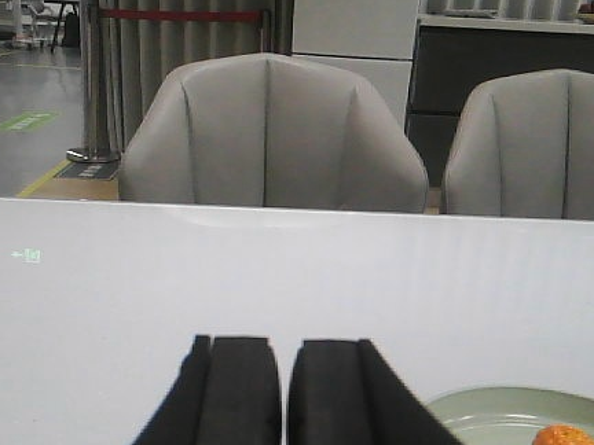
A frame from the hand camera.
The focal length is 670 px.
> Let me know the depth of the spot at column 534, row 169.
The camera is 46.9 inches from the spot at column 534, row 169.
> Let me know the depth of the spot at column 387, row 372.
The camera is 4.1 inches from the spot at column 387, row 372.
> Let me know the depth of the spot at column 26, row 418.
The camera is 17.1 inches from the spot at column 26, row 418.
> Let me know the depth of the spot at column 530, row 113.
The camera is 46.9 inches from the spot at column 530, row 113.
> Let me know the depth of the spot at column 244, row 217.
The camera is 33.2 inches from the spot at column 244, row 217.
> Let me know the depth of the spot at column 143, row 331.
The camera is 21.8 inches from the spot at column 143, row 331.
